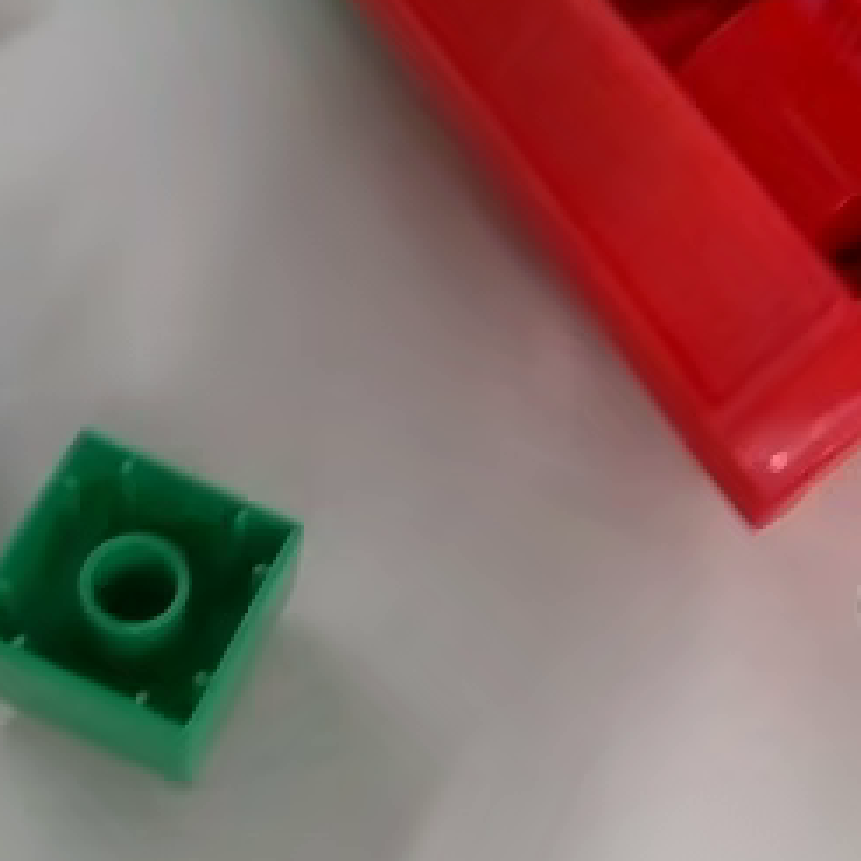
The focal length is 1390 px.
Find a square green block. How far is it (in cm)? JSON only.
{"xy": [124, 614], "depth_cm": 17.4}
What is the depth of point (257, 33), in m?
0.243
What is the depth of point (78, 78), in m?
0.234
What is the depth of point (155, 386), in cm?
20.5
